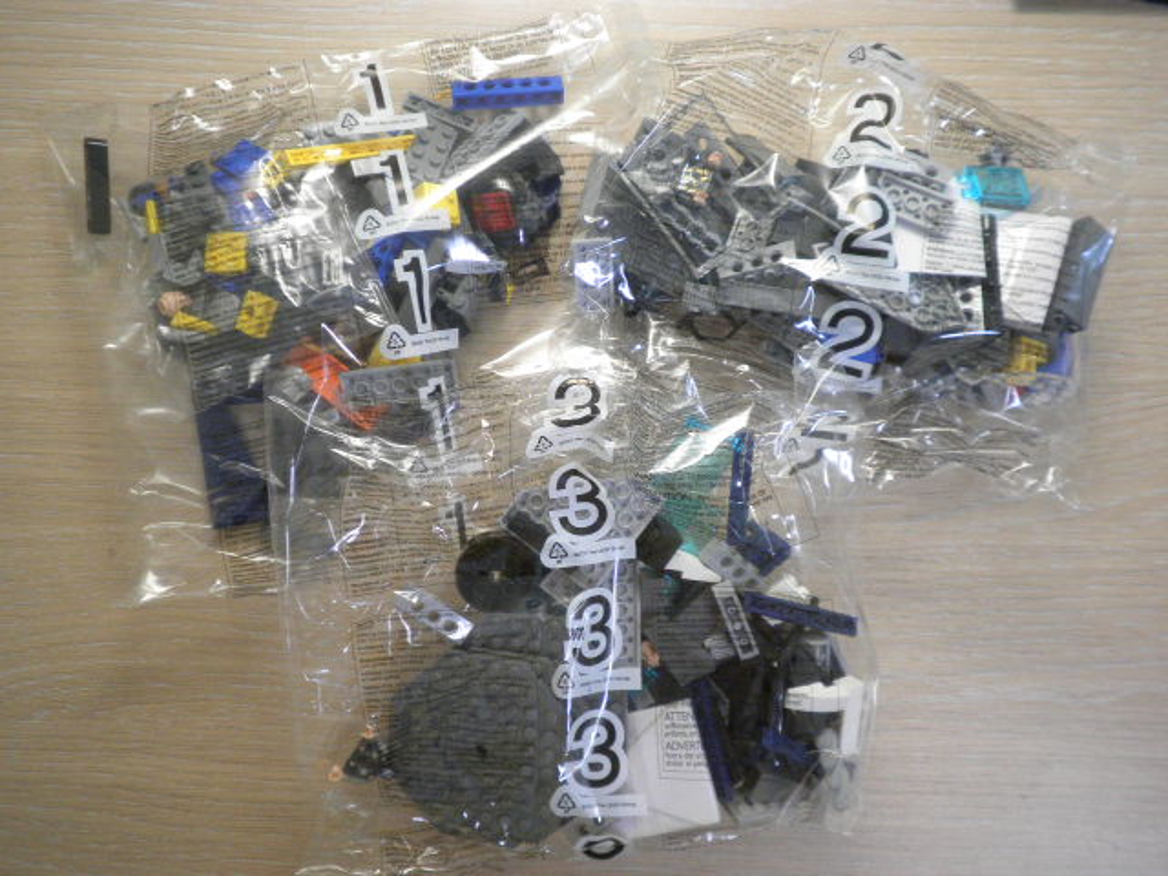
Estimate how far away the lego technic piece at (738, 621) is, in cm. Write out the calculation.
Edges: (722, 582), (750, 659)
Real size ≈ 3.4 cm
Size in the image = √((750 - 722)² + (659 - 582)²) = 82 px
Focal length ≈ 1040 px
Distance from the camera = focal length × real size / size in the image = 1040 × 3.4 / 82 = 43.1 cm
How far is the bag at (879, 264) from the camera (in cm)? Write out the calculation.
Edges: (577, 247), (1113, 247)
Real size ≈ 22.9 cm
Size in the image = 1113 - 577 = 536 px
Distance from the camera = focal length × real size / size in the image = 1040 × 22.9 / 536 = 44.4 cm
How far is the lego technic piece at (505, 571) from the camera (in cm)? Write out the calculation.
Edges: (454, 571), (545, 571)
Real size ≈ 3.9 cm
Size in the image = 545 - 454 = 91 px
Distance from the camera = focal length × real size / size in the image = 1040 × 3.9 / 91 = 44.6 cm
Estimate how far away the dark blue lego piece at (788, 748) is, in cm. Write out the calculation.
Edges: (762, 737), (813, 761)
Real size ≈ 2.4 cm
Size in the image = √((813 - 762)² + (761 - 737)²) = 56 px
Distance from the camera = focal length × real size / size in the image = 1040 × 2.4 / 56 = 44.6 cm
